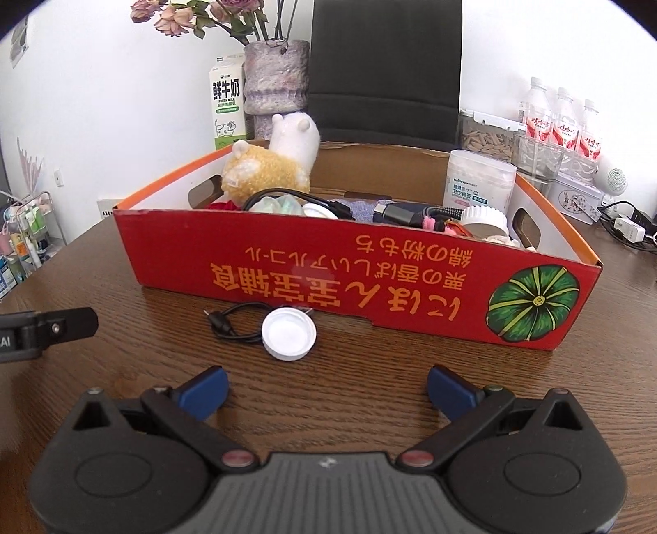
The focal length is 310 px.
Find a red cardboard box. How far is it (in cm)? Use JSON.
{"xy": [405, 279], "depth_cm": 15.7}
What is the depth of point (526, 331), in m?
0.16
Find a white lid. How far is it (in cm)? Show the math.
Location: (288, 330)
Opposite edges: (262, 334), (316, 334)
Size in pixels = 316 - 262 = 54 px
Actual size ~ 3.0 cm
Distance = focal length * actual size / size in pixels = 310 * 3.0 / 54 = 17.2 cm
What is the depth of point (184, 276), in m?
0.20
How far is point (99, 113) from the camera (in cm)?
68.0
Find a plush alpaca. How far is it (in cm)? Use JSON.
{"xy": [254, 169], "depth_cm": 23.3}
